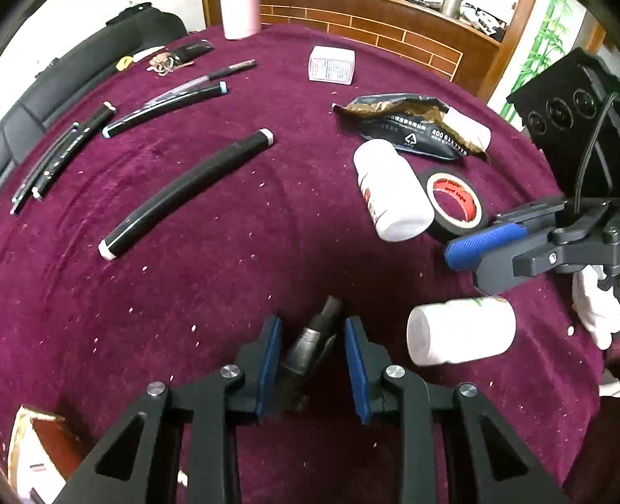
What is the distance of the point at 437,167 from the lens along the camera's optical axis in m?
0.160

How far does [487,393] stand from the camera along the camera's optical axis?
10.7cm

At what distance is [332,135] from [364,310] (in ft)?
0.454

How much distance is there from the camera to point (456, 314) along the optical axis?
102mm

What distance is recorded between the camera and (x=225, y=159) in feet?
0.513

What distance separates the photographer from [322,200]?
15.7 centimetres

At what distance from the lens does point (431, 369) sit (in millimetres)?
116

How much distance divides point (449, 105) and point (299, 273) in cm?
28.5

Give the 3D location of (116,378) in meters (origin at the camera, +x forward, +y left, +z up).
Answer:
(0.100, 0.115, -0.073)

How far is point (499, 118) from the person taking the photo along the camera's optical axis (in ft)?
0.812

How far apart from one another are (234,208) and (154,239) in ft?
0.191

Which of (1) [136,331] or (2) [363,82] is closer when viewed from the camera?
(1) [136,331]

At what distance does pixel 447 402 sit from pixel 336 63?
0.952 ft

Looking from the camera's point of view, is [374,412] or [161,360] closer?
[374,412]

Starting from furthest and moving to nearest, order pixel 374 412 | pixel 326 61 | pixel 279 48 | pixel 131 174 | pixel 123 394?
pixel 279 48 > pixel 326 61 > pixel 131 174 > pixel 123 394 > pixel 374 412

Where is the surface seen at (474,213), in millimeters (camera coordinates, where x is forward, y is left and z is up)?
(148, -117, 29)

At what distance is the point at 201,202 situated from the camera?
0.502 feet

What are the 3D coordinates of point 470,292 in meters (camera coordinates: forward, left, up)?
(0.136, -0.104, -0.025)

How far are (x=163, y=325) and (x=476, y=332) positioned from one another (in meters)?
0.164

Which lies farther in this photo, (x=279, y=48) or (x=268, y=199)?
(x=279, y=48)

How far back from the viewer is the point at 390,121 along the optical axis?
16.7 centimetres

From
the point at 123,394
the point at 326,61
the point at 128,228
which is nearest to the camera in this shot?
the point at 123,394

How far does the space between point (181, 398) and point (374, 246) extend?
126mm
